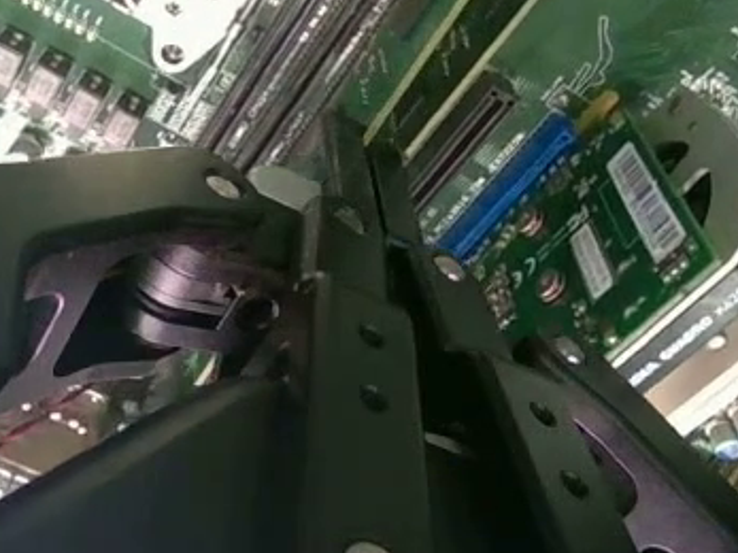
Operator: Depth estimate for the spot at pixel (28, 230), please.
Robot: 3.4 inches
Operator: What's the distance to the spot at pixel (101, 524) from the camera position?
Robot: 2.6 inches
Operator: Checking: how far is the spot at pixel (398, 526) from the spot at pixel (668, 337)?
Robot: 3.7 inches
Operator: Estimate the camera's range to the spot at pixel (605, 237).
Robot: 6.7 inches
